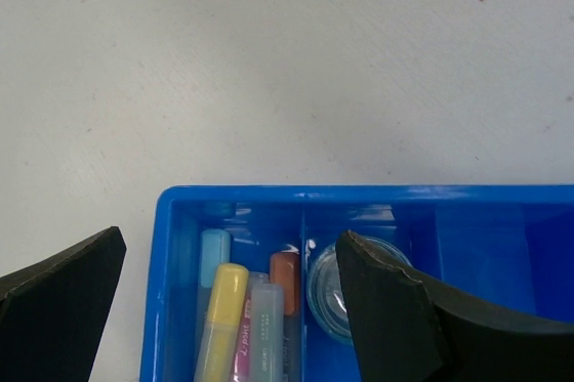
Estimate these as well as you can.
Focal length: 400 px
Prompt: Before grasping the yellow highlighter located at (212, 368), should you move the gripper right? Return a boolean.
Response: False

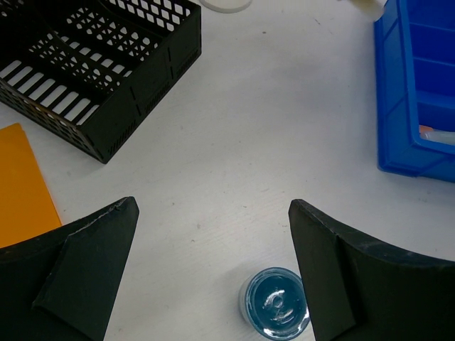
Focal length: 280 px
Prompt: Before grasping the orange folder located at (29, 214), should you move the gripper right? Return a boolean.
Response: False

